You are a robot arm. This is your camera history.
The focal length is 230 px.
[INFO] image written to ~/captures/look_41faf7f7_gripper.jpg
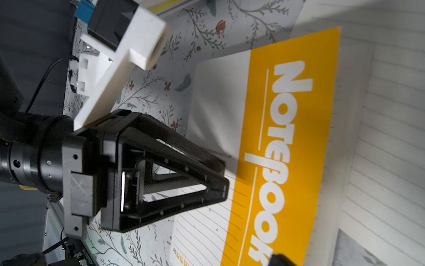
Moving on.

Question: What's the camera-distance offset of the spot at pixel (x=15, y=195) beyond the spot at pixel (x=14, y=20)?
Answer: 7.1 cm

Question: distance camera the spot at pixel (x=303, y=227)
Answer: 16.9 cm

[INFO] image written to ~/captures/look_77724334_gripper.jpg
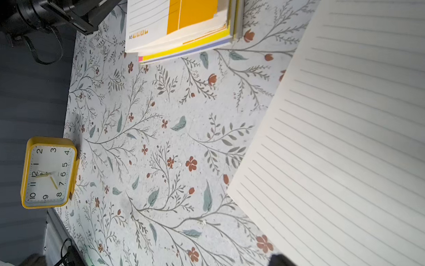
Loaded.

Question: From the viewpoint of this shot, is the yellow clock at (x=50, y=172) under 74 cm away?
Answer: yes

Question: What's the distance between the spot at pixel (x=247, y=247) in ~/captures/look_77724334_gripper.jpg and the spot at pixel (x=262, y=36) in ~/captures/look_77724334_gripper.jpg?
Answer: 18.6 cm

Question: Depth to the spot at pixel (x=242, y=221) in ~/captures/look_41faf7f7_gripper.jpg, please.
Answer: 20.2 cm

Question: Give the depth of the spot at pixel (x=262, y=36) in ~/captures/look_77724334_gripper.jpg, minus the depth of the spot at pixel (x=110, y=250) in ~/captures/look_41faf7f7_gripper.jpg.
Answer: -11.0 cm

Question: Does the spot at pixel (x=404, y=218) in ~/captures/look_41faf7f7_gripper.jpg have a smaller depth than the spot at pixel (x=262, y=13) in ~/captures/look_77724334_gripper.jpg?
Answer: yes

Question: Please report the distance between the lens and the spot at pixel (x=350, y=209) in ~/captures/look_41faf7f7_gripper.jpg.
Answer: 17.1 cm

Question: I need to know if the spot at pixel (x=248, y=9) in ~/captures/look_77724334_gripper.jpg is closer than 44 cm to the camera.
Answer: yes

